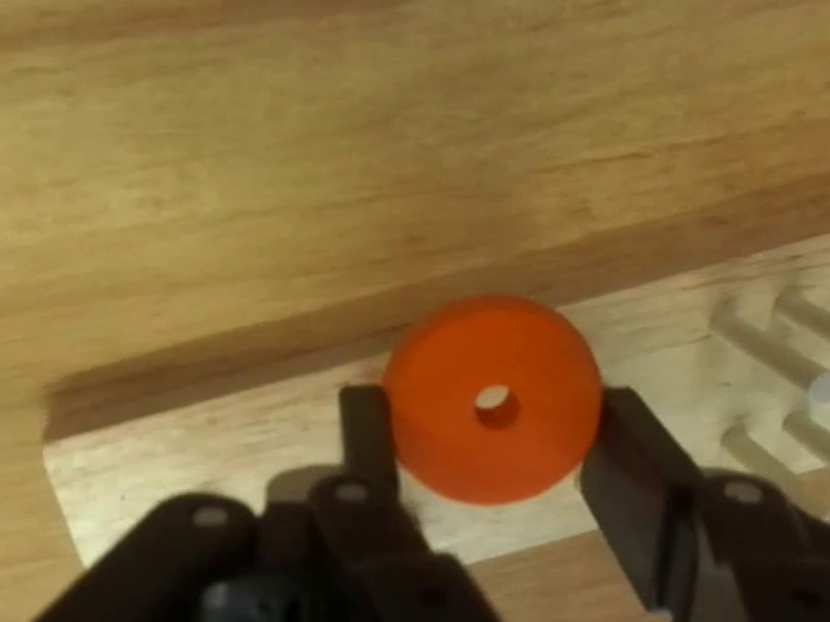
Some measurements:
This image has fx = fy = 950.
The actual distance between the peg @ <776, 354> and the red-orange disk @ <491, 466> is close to seven centimetres.
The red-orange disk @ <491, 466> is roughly three centimetres across.
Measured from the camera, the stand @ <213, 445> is nineteen centimetres away.
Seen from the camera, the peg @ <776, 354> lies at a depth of eighteen centimetres.
